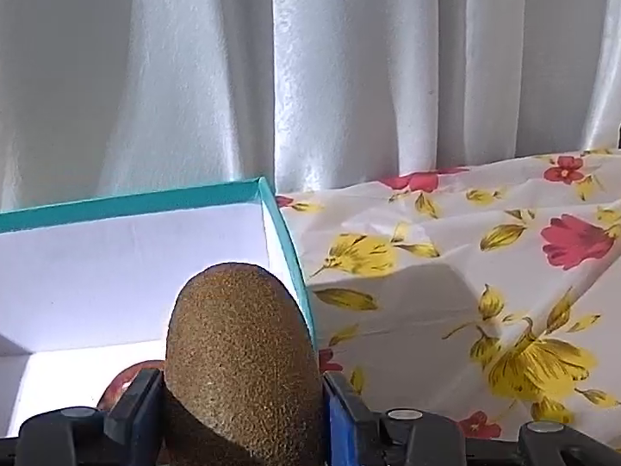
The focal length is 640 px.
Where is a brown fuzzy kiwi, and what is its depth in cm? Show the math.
Pixel: (241, 391)
Endpoints: (163, 397), (324, 397)
Size in the image = 324 − 163 = 161 px
Actual size ≈ 3.1 cm
Distance = focal length × actual size ÷ size in the image = 640 × 3.1 ÷ 161 = 12.3 cm
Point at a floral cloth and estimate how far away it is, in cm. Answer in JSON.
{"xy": [617, 305], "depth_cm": 39.0}
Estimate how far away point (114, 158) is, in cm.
56.5
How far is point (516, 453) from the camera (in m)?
0.085
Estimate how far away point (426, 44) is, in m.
0.521
